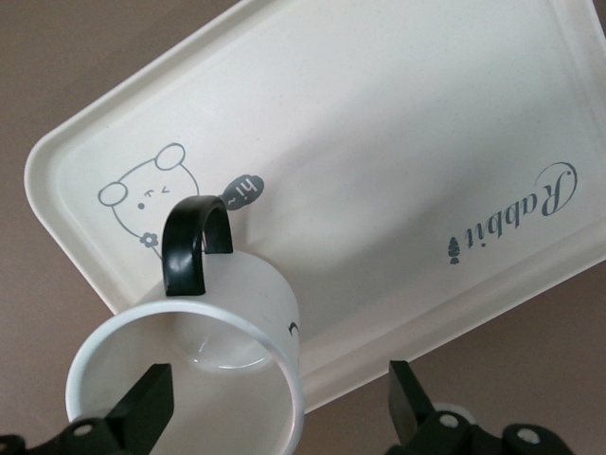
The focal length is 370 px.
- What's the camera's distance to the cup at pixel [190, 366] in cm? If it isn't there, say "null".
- The cup at pixel [190, 366] sits about 23 centimetres away.
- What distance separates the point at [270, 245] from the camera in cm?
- Looks like 22 centimetres.
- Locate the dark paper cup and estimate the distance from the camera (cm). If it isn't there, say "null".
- null
